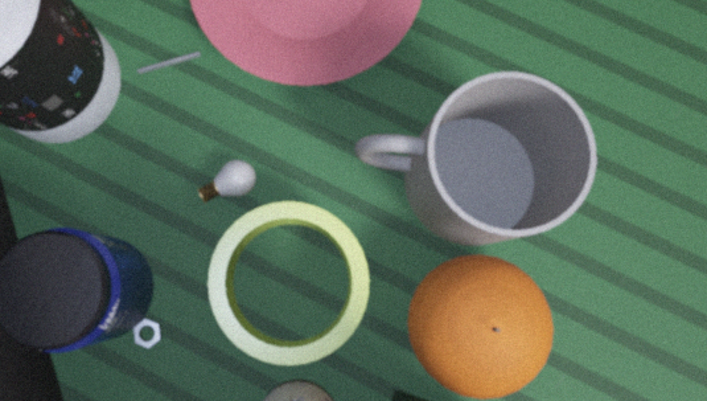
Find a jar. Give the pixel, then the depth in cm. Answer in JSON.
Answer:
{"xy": [69, 290], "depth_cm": 37.8}

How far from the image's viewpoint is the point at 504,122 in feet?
1.630

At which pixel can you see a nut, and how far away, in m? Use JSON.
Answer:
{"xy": [142, 339], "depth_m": 0.480}

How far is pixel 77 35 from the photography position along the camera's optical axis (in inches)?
16.05

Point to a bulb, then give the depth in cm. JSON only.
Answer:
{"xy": [230, 181], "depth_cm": 47.7}

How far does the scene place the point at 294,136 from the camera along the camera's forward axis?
1.657 feet

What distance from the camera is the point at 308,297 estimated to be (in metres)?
0.495

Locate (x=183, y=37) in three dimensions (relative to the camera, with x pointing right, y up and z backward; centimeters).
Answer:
(-11.9, 11.3, -50.9)

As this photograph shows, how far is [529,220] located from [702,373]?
15.1cm

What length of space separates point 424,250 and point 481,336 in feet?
0.304

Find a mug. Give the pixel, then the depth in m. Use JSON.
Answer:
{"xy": [493, 160], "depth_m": 0.506}

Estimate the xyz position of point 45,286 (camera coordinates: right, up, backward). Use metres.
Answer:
(-0.159, -0.045, -0.377)

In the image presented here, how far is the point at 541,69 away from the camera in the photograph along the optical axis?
0.519 meters

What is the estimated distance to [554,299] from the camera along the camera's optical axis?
1.649 feet

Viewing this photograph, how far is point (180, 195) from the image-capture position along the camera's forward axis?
1.631 feet

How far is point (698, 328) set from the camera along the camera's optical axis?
19.90 inches
